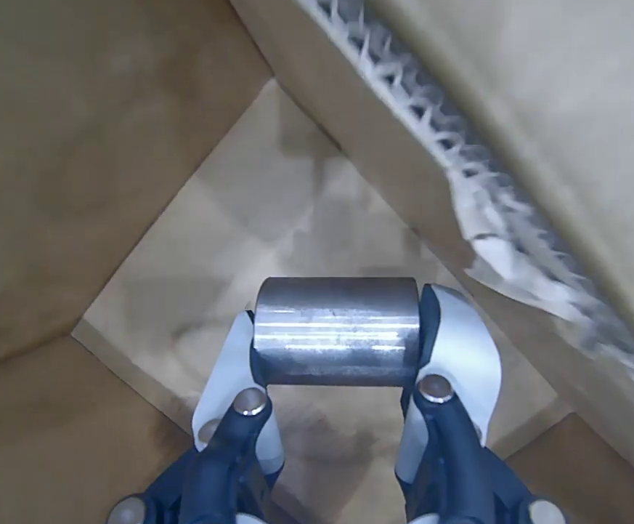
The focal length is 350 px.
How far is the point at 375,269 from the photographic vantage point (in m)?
0.22

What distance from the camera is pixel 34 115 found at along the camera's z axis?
0.11m

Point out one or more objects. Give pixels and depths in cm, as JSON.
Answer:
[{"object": "box floor", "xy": [262, 153], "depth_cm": 22.0}, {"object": "short grey metal cylinder", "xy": [336, 350], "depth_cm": 10.7}]

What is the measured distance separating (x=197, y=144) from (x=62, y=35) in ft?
0.34

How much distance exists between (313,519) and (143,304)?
0.20 m

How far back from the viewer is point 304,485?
0.25m

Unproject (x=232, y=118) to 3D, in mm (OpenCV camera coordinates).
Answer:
(-47, -78, 207)

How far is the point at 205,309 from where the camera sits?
240mm

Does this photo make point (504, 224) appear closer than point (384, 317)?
Yes

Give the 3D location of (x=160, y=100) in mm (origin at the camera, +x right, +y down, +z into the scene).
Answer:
(-59, -60, 143)

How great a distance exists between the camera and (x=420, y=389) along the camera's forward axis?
80 millimetres

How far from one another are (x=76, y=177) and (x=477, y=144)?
0.14 meters

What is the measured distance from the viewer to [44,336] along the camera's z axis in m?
0.23

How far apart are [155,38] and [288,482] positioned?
275mm

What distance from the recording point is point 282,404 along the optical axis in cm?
24.4

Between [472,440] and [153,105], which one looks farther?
[153,105]

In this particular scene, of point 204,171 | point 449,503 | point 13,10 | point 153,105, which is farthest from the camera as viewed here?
point 204,171

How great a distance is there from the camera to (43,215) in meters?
0.14
